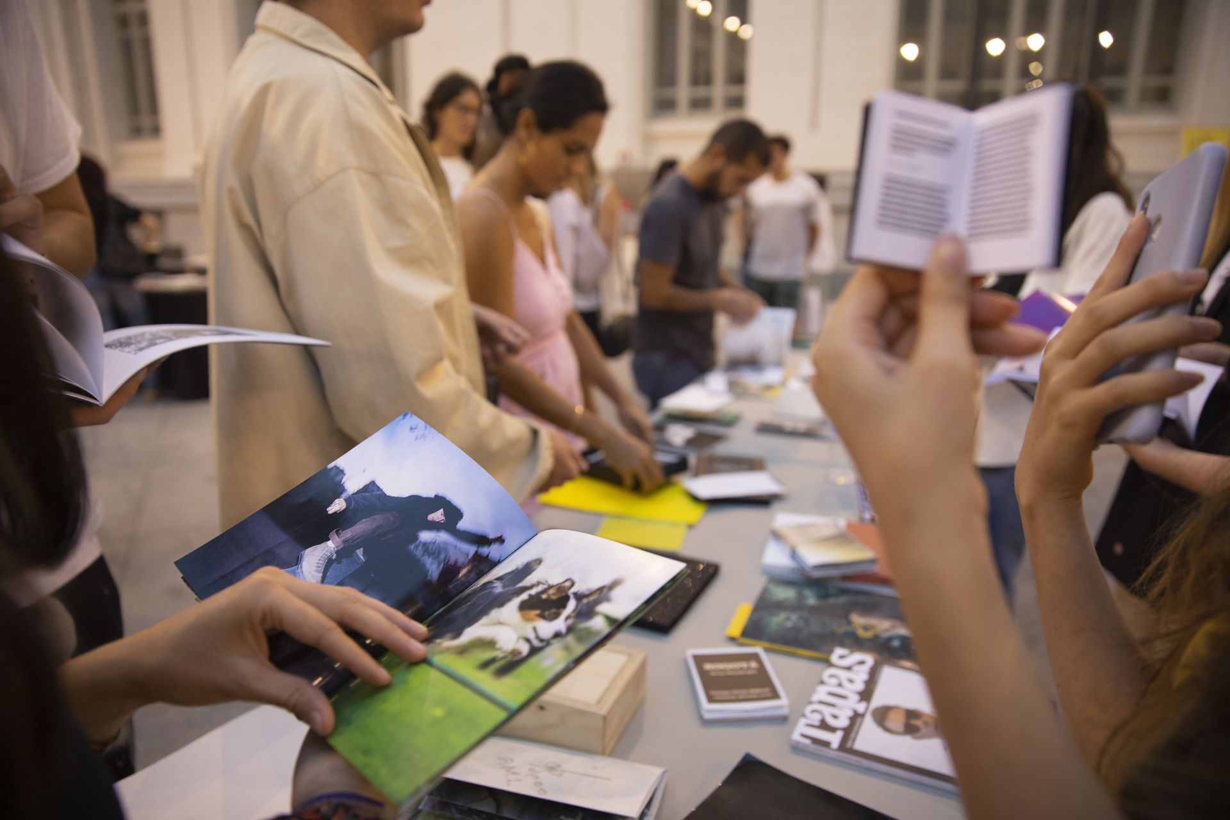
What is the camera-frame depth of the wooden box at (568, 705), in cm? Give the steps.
Edge pixels: (532, 741), (644, 652)
Physical size across the view ≈ 17.3 cm
Size in the image = √((644 - 532)² + (741 - 652)²) = 143 px
Focal length ≈ 690 px
Depth = focal length · physical size / size in the image = 690 · 17.3 / 143 = 83.5 cm
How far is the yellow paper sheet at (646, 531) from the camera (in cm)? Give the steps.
Edge pixels: (598, 528), (683, 538)
Physical size across the view ≈ 18.4 cm
Size in the image = √((683 - 598)² + (538 - 528)²) = 86 px
Depth = focal length · physical size / size in the image = 690 · 18.4 / 86 = 147.6 cm
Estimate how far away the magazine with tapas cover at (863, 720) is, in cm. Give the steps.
Edge pixels: (790, 738), (957, 785)
Physical size across the view ≈ 22.4 cm
Size in the image = √((957 - 790)² + (785 - 738)²) = 173 px
Depth = focal length · physical size / size in the image = 690 · 22.4 / 173 = 89.3 cm
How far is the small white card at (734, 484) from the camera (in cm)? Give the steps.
Edge pixels: (683, 486), (780, 483)
Physical size across the view ≈ 24.4 cm
Size in the image = √((780 - 683)² + (486 - 483)²) = 97 px
Depth = focal length · physical size / size in the image = 690 · 24.4 / 97 = 173.6 cm
